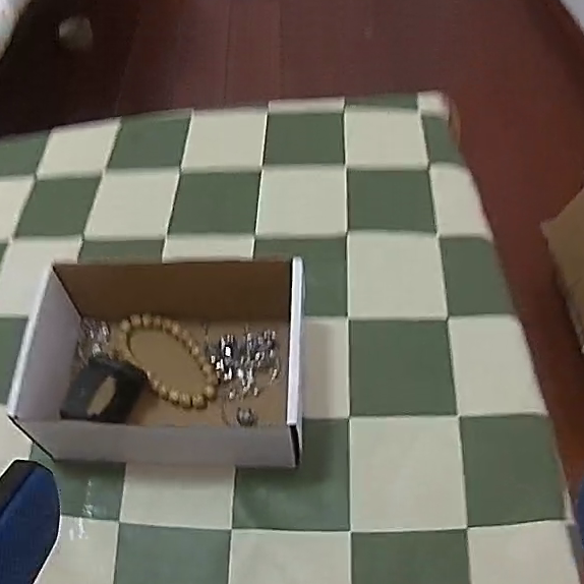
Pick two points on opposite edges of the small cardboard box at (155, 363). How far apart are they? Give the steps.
Actual size: about 13.7 cm
Opposite edges: (154, 463), (157, 262)
Size in the image = sqrt((157 - 154)^2 + (463 - 262)^2) = 201 px
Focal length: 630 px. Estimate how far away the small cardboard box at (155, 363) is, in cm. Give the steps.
Depth = focal length * actual size / size in the image = 630 * 13.7 / 201 = 42.9 cm
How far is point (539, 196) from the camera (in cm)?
114.1
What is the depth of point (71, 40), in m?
1.445
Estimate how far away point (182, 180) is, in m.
0.555
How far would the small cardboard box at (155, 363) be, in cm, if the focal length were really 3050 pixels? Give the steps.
Depth = focal length * actual size / size in the image = 3050 * 13.7 / 201 = 207.9 cm
